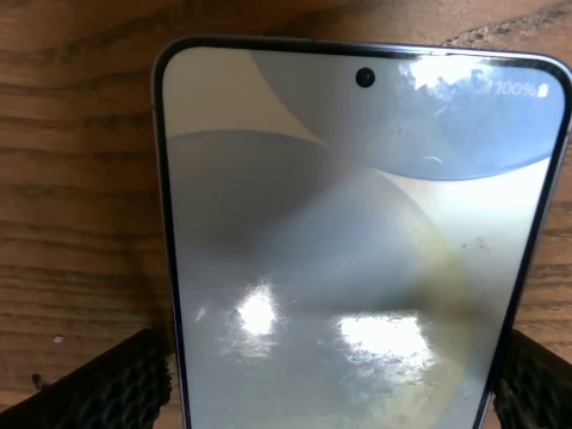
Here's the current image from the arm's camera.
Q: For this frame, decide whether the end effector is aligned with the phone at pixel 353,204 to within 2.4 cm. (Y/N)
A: N
